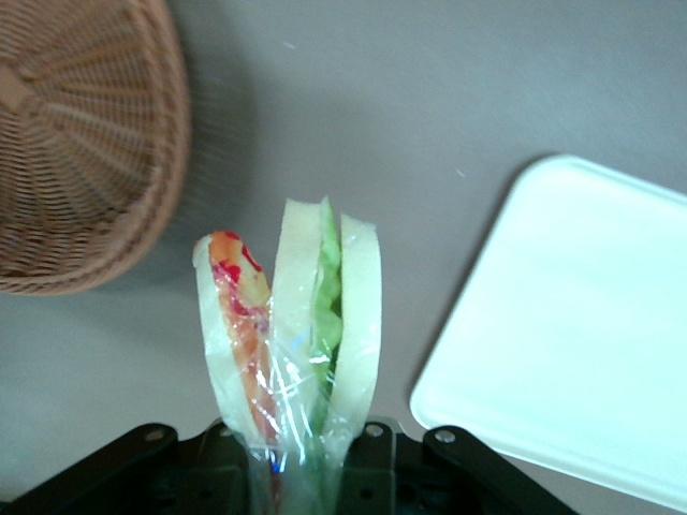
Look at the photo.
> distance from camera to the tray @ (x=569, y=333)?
34.7cm
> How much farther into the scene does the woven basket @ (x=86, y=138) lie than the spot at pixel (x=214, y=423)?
18.4cm
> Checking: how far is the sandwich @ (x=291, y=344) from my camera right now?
10.9cm
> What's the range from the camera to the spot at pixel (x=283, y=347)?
10.9cm
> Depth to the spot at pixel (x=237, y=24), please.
28.0cm
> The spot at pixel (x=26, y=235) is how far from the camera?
33.8cm
